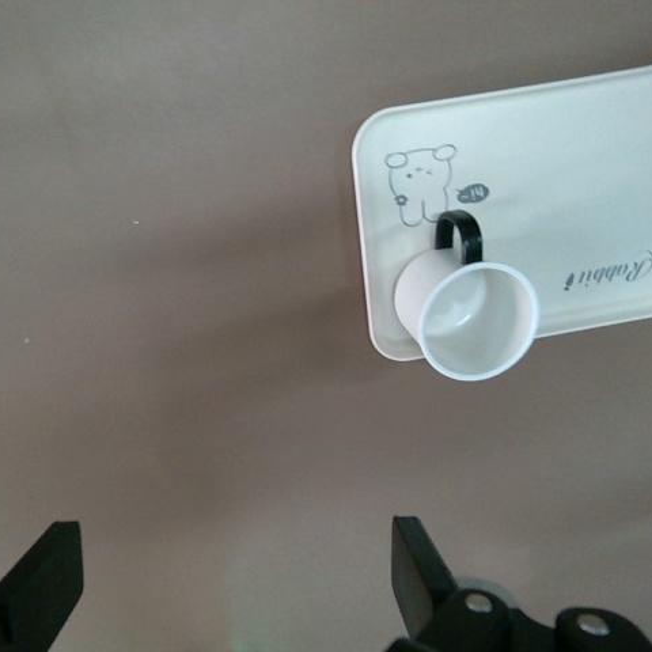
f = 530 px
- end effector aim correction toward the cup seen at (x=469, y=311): right by 7 inches; up by 2 inches
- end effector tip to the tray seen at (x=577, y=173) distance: 18 inches
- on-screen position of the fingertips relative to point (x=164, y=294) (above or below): below
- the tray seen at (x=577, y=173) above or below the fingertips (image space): above
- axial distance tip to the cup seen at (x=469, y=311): 13 inches
